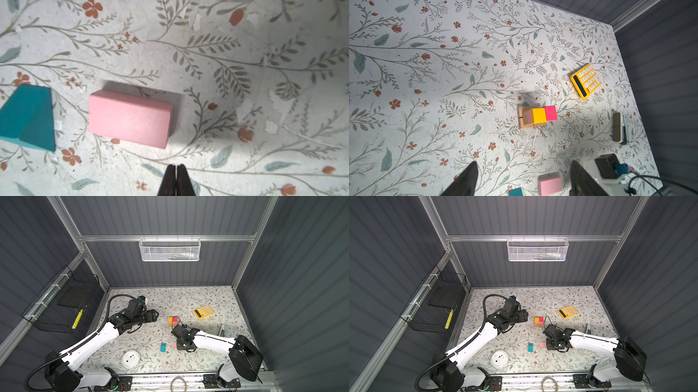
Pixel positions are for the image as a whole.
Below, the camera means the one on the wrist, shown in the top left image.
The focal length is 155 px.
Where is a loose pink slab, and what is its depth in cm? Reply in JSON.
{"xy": [131, 118], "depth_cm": 11.1}
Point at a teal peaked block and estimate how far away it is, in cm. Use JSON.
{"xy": [23, 117], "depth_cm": 11.8}
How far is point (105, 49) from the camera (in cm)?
11.8
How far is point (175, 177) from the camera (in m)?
0.081
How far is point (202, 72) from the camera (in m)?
0.113
